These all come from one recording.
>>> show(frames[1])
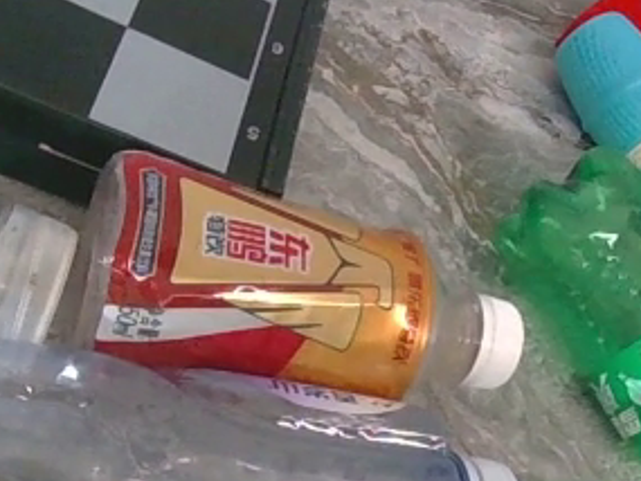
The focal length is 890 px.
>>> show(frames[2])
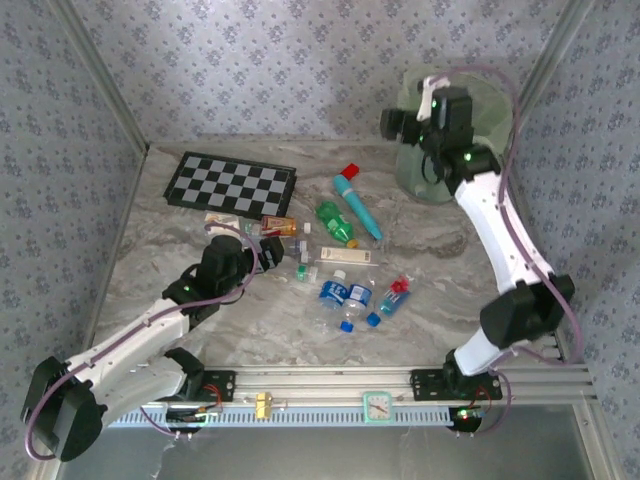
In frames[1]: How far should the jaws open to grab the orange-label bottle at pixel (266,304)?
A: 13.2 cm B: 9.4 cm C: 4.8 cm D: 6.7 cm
C
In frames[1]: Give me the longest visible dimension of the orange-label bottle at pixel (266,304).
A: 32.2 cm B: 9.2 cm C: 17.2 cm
B
